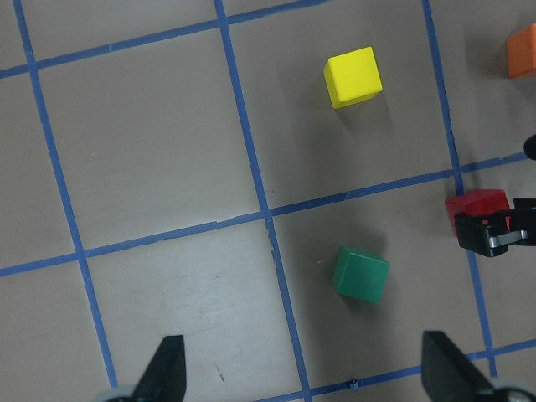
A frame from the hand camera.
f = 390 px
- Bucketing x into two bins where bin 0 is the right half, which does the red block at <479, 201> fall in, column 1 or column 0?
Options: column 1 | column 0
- column 0
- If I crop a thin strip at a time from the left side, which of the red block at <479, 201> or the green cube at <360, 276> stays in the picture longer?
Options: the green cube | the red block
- the red block
